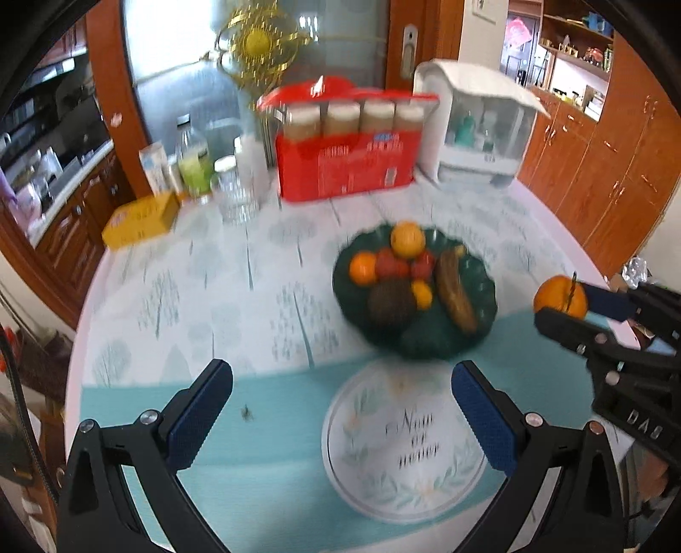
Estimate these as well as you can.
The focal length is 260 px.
Q: Of the two, the surface at column 279, row 435 and the surface at column 395, row 89, which one is farther back? Answer in a sentence.
A: Of the surface at column 279, row 435 and the surface at column 395, row 89, the more remote from the camera is the surface at column 395, row 89.
Q: From where this photo was taken, how far away is the surface at column 366, row 511? No need to be exact. Answer in a sentence.
A: The surface at column 366, row 511 has a depth from the camera of 20cm.
Q: Estimate the camera's range to the surface at column 277, row 333. No need to be exact. Answer in a sentence.
A: From the look of it, the surface at column 277, row 333 is 33cm from the camera.
